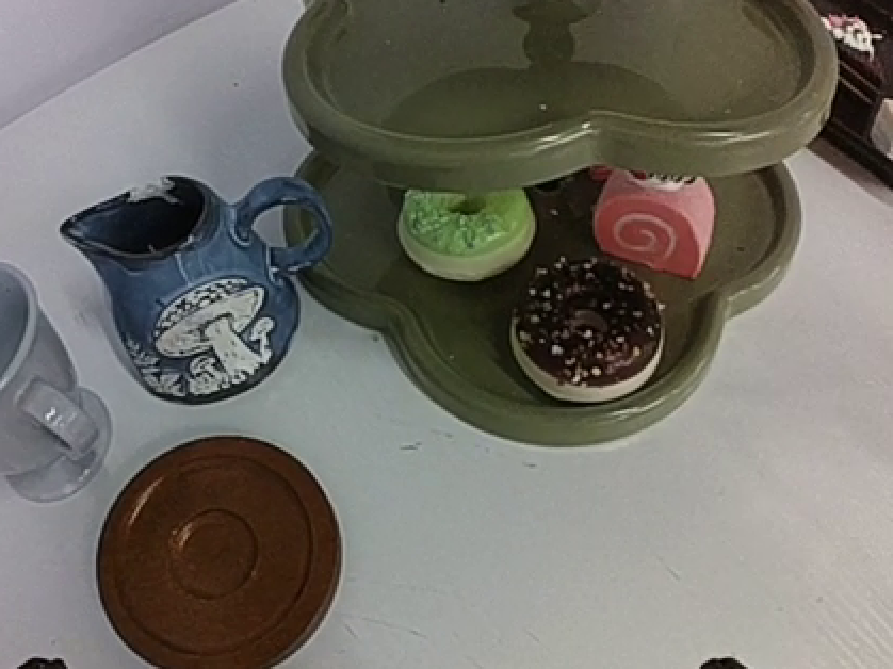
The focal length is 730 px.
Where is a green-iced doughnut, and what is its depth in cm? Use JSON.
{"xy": [463, 231], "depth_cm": 33.8}
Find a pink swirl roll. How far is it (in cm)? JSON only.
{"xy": [653, 222], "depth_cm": 32.7}
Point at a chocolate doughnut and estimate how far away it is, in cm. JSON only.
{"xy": [585, 324], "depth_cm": 30.1}
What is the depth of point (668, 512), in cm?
28.4
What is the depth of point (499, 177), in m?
0.224
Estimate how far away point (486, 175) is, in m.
0.224
